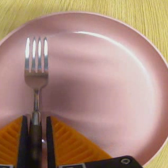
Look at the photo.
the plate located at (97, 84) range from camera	8 inches
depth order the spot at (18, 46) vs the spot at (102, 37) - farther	The spot at (102, 37)
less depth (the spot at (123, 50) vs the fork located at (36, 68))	The fork located at (36, 68)
